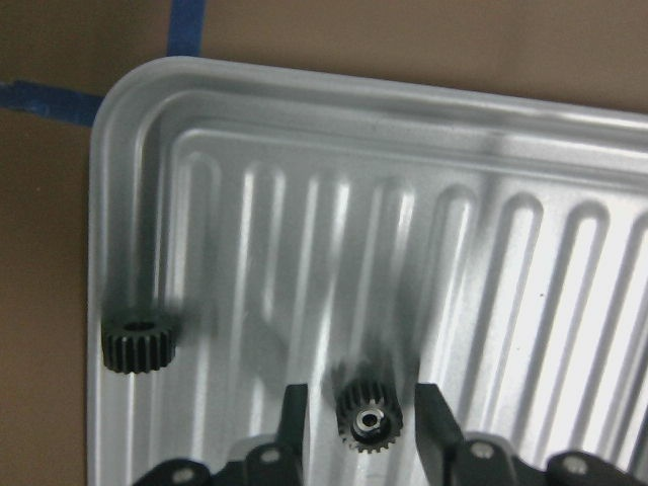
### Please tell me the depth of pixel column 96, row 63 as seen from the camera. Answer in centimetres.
Depth: 14.7cm.

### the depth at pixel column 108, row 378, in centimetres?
That's 16.8cm.

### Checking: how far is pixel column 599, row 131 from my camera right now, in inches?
Somewhere near 5.5in.

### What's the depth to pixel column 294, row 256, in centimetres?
That's 15.5cm.

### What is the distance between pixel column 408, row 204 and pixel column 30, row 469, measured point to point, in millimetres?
Approximately 178mm.

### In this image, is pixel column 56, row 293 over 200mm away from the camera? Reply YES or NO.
NO

